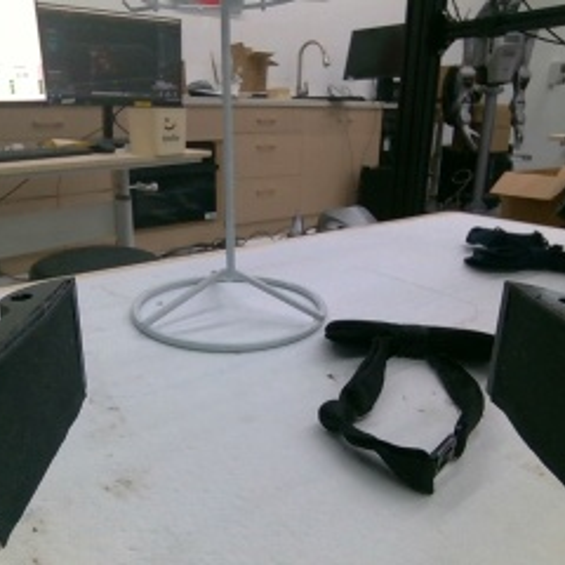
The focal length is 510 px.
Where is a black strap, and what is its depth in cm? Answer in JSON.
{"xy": [420, 342], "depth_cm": 29.0}
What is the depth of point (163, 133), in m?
1.617
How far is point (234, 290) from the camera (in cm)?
41.1
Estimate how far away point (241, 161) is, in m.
3.024
